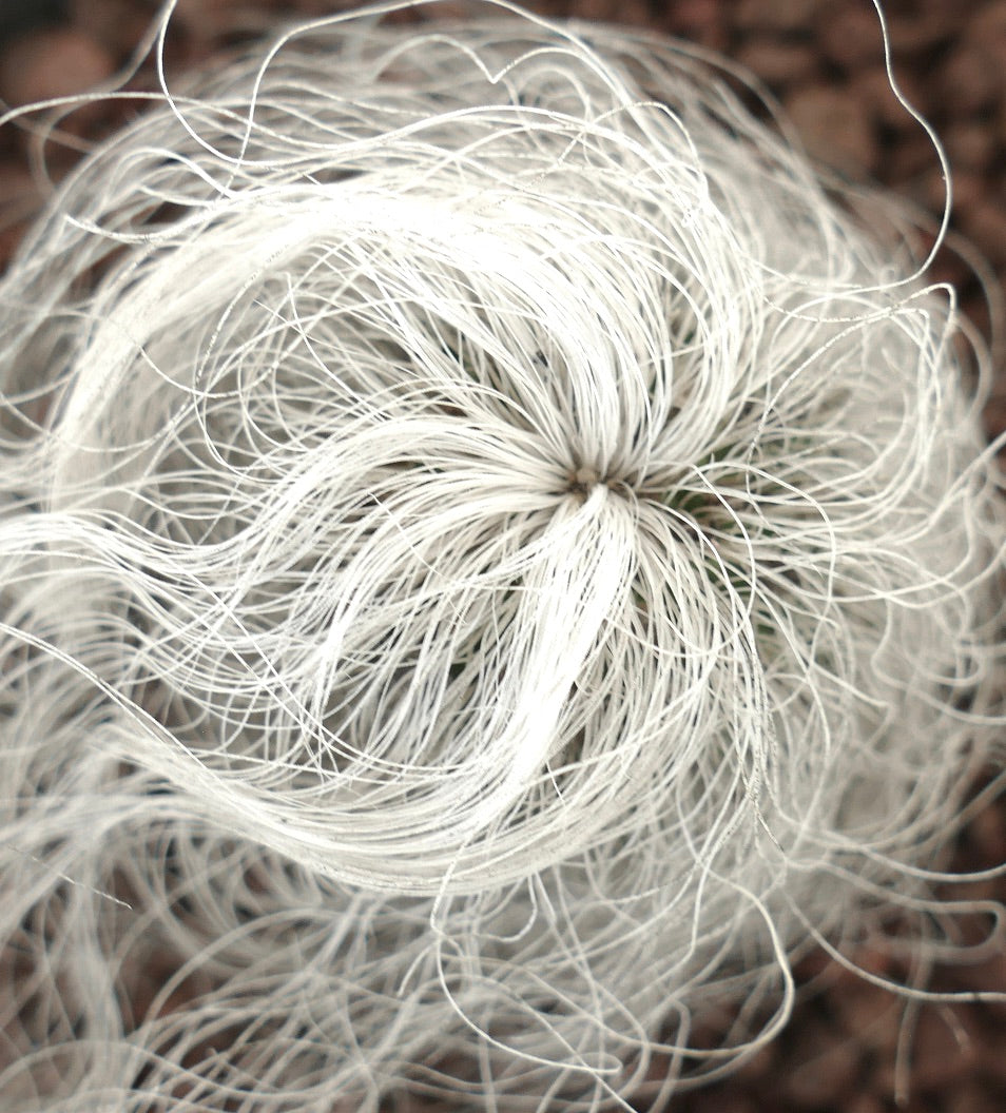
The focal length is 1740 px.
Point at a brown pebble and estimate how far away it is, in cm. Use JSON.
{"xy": [833, 128], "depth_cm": 22.5}
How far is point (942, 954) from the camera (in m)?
0.220
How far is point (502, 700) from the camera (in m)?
0.168
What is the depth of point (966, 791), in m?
0.222
